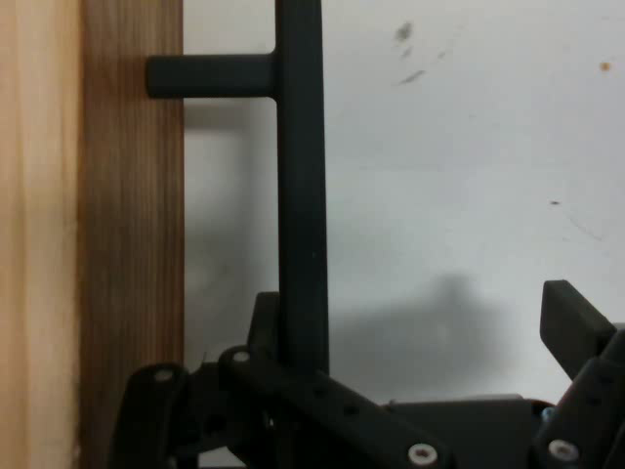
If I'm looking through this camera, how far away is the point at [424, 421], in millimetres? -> 111 mm.
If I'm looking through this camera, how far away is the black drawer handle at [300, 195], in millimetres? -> 159 mm.
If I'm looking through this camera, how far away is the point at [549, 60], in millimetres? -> 253 mm.
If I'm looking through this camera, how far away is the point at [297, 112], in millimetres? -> 161 mm.
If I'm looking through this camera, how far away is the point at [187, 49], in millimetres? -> 255 mm.
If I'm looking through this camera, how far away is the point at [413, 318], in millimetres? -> 244 mm.
